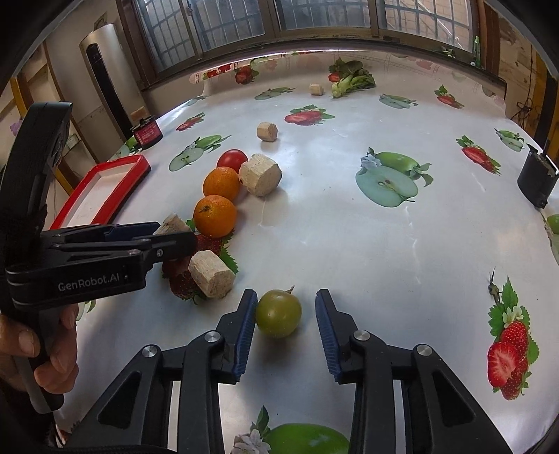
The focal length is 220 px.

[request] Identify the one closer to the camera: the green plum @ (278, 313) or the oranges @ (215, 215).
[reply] the green plum
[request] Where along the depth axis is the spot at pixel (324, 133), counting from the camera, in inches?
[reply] 9.7 inches
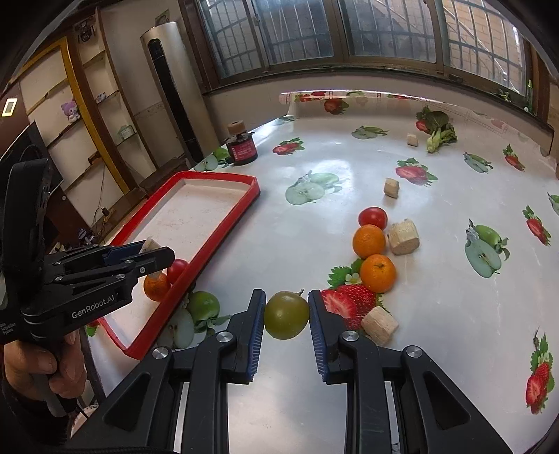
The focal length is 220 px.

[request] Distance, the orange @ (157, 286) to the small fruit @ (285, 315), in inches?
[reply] 7.1 inches
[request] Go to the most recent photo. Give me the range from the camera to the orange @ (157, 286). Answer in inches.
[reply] 8.3 inches
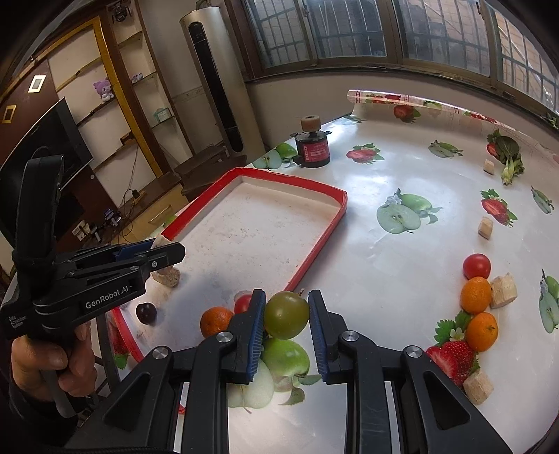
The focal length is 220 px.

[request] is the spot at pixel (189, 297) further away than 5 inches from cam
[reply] yes
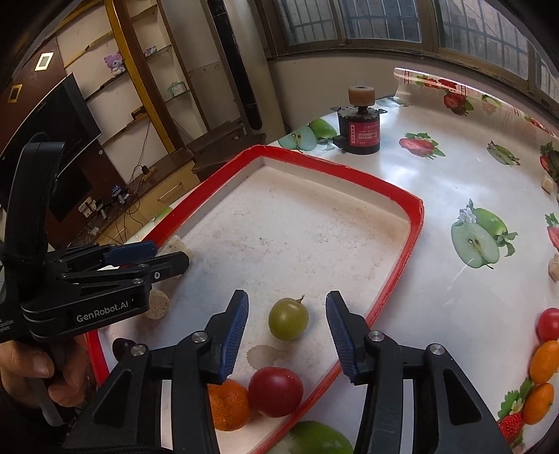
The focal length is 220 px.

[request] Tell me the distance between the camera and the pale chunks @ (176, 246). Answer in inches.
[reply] 6.9 inches
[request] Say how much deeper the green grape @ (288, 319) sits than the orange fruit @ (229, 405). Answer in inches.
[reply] 1.5 inches
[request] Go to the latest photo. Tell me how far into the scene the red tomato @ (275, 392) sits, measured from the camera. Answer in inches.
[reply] 3.7 inches
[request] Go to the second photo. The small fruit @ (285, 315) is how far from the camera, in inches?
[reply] 4.2 inches
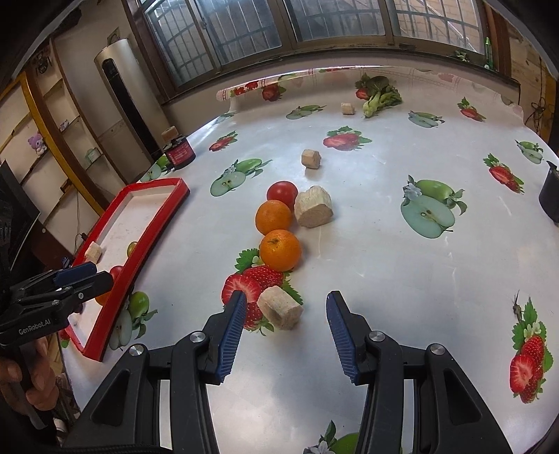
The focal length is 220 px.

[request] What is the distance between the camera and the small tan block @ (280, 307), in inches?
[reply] 5.6 inches
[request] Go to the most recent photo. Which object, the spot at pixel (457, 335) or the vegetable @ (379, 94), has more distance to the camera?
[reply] the vegetable @ (379, 94)
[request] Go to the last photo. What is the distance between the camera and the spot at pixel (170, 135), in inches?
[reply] 14.0 inches
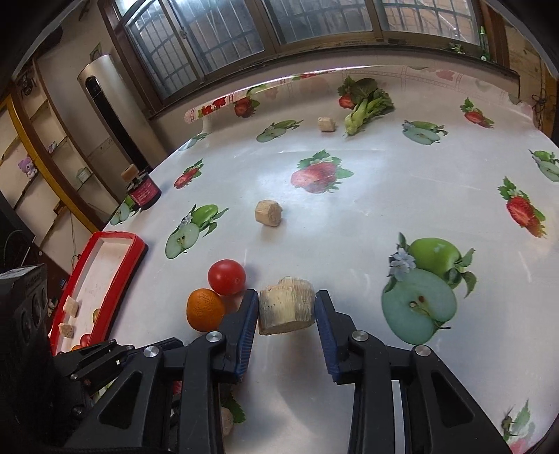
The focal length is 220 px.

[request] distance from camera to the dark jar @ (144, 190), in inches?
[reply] 13.3 inches
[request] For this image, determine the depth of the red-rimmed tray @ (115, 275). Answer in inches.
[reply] 8.4 inches
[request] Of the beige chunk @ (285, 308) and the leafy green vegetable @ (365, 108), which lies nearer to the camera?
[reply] the beige chunk
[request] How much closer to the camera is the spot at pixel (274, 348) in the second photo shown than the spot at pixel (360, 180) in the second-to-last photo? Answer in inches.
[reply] 2.3 inches
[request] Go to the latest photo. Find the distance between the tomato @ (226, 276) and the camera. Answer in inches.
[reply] 6.4 inches
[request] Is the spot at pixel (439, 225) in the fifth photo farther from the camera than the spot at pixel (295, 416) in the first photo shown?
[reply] yes
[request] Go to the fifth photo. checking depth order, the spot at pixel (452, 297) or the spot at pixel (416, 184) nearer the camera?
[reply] the spot at pixel (452, 297)
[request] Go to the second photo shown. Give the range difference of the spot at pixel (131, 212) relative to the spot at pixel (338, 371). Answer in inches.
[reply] 54.9 inches
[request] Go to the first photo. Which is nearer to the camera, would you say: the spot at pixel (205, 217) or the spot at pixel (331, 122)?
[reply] the spot at pixel (205, 217)
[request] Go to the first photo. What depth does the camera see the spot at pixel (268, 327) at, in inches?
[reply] 4.2 inches
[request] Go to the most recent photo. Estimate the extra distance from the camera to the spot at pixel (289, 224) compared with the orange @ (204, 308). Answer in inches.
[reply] 2.5 inches
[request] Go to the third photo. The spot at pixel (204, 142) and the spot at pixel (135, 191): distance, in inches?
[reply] 33.3 inches
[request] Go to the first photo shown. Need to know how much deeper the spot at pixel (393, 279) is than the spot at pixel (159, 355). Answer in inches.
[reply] 2.6 inches
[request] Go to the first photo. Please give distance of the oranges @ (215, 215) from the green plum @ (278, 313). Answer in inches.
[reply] 3.4 inches
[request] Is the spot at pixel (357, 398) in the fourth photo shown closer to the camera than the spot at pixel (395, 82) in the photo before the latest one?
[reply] yes
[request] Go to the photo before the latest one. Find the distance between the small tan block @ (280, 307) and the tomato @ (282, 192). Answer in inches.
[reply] 4.6 inches
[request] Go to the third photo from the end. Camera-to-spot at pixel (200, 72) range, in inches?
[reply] 54.6 inches
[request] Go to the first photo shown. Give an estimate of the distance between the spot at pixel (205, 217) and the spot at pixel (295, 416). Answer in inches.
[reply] 5.7 inches
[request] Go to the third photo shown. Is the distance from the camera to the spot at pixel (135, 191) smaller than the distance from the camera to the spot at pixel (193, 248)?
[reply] no
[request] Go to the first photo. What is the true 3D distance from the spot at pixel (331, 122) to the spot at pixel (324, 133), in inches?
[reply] 1.4 inches
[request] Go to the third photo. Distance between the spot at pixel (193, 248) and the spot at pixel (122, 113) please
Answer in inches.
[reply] 75.8 inches
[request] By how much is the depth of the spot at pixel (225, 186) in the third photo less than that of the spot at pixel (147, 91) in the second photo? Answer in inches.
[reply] 41.1 inches
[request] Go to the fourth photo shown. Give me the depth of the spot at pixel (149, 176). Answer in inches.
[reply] 58.8 inches
